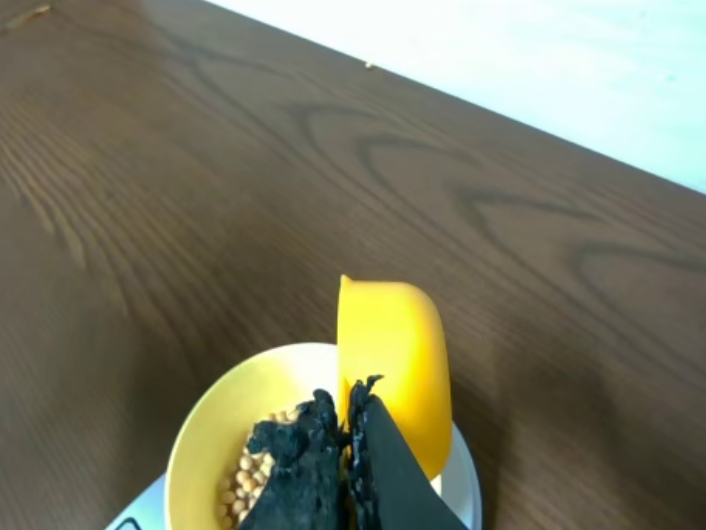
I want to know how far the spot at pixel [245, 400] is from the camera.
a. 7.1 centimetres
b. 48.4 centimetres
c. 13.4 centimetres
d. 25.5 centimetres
d.

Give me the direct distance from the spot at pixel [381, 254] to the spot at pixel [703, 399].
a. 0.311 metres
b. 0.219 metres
b.

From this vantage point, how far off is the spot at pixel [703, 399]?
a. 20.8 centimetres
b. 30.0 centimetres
b.

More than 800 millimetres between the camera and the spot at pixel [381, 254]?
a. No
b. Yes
a.

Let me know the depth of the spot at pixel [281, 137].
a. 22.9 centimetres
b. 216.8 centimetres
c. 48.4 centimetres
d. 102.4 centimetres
c.

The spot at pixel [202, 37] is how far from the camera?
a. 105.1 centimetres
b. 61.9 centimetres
b.

